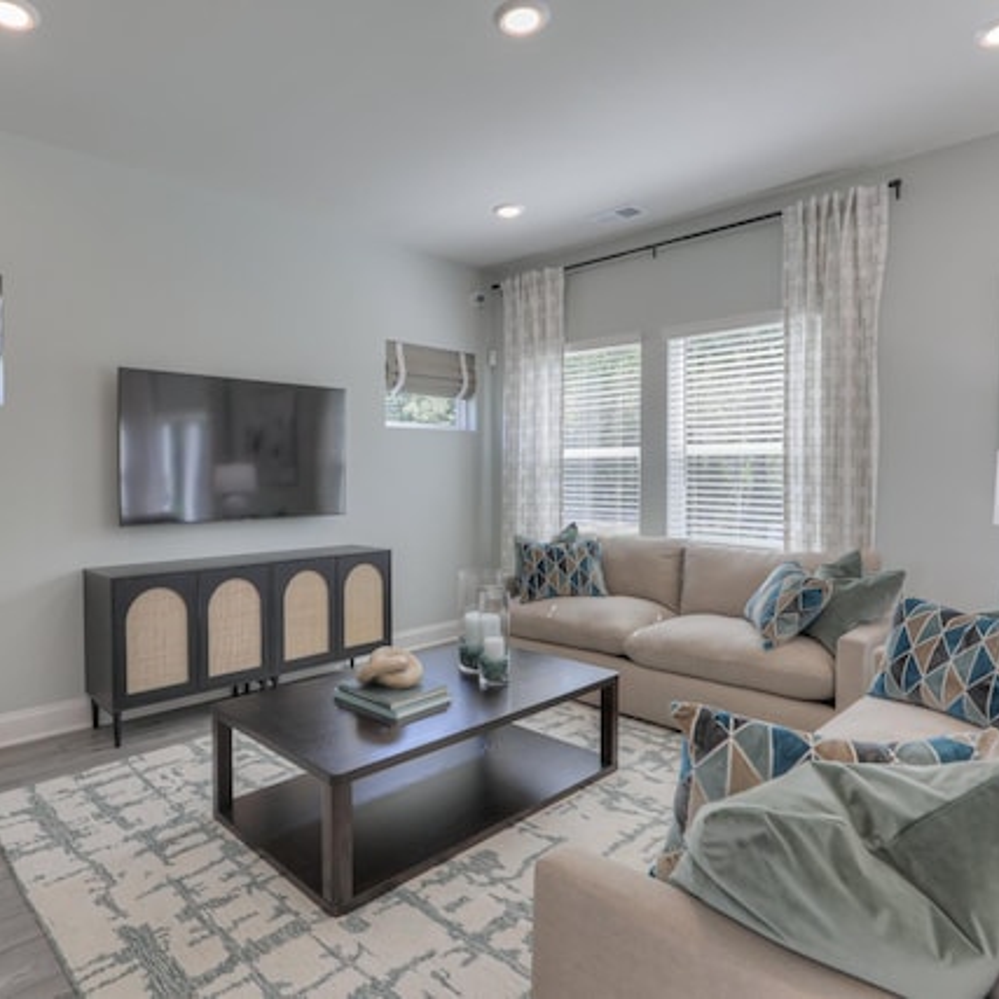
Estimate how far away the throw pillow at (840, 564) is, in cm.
317.6
